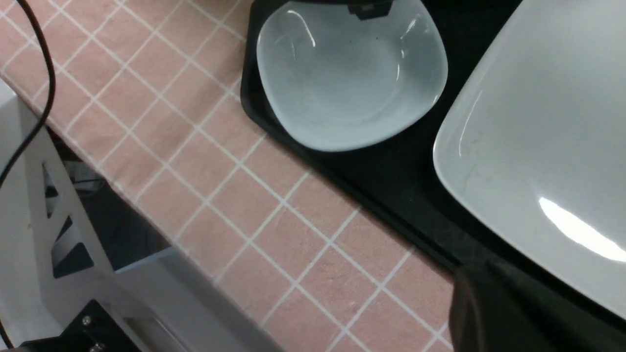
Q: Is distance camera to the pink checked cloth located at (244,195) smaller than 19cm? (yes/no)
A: no
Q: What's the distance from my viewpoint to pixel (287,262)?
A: 32.8cm
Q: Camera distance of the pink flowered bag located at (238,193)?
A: no pink flowered bag in view
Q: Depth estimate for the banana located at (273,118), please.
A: not in view
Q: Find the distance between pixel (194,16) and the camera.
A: 38.5cm
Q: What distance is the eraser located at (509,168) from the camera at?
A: eraser not visible
